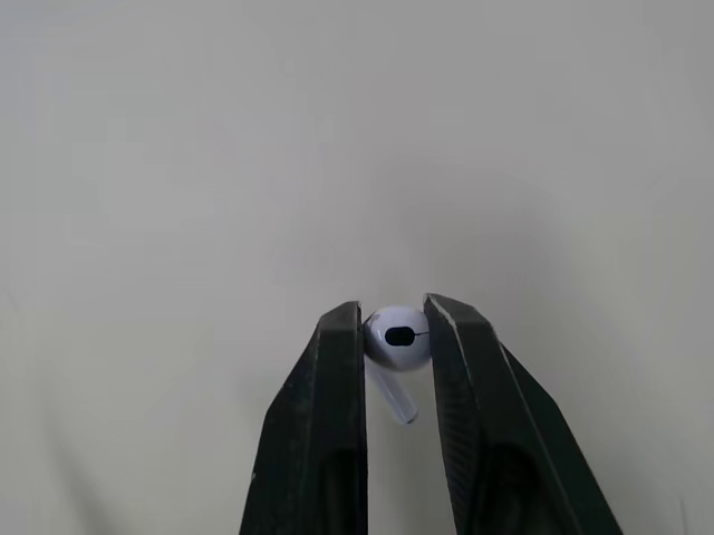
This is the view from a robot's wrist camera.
How far back from the lens is the spot at (314, 378)? Report lengths in centimetres.
Answer: From the look of it, the spot at (314, 378) is 7.0 centimetres from the camera.
Length of the straight line joining the spot at (314, 378) and the spot at (485, 349)? Report lengths in centimetres.
Answer: The spot at (314, 378) and the spot at (485, 349) are 2.9 centimetres apart.
Camera distance of the spot at (322, 329)? Report lengths in centimetres.
Answer: The depth of the spot at (322, 329) is 8.0 centimetres.
